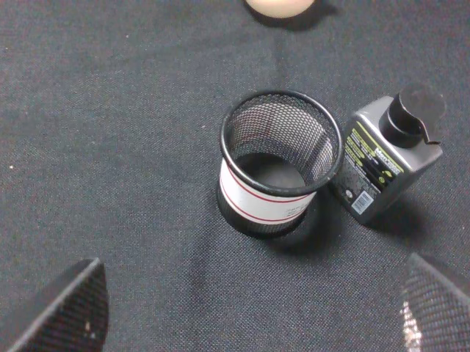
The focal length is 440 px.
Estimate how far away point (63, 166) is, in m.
0.392
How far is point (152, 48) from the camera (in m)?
0.462
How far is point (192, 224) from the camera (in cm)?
37.8
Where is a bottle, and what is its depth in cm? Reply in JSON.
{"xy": [392, 144], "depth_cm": 31.5}
